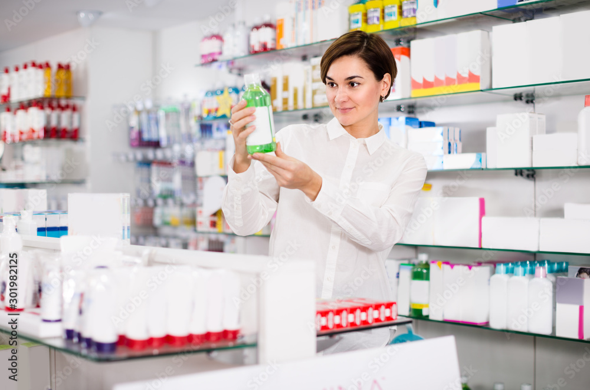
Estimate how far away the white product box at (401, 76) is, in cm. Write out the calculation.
Edges: (402, 46), (398, 99)
Real size: about 27.6 cm
Size in pixels = sqrt((402 - 398)^2 + (99 - 46)^2) = 53 px
Focal length: about 610 px
Distance from the camera = focal length * real size / size in pixels = 610 * 27.6 / 53 = 317.7 cm
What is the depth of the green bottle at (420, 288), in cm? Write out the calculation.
Edges: (420, 253), (418, 316)
Real size: about 32.4 cm
Size in pixels = sqrt((420 - 418)^2 + (316 - 253)^2) = 63 px
Distance from the camera = focal length * real size / size in pixels = 610 * 32.4 / 63 = 313.7 cm
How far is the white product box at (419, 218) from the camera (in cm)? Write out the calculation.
Edges: (419, 197), (419, 245)
Real size: about 24.7 cm
Size in pixels = 245 - 197 = 48 px
Distance from the camera = focal length * real size / size in pixels = 610 * 24.7 / 48 = 313.9 cm
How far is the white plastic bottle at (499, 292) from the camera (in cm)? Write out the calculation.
Edges: (500, 263), (496, 328)
Real size: about 30.3 cm
Size in pixels = sqrt((500 - 496)^2 + (328 - 263)^2) = 65 px
Distance from the camera = focal length * real size / size in pixels = 610 * 30.3 / 65 = 284.4 cm
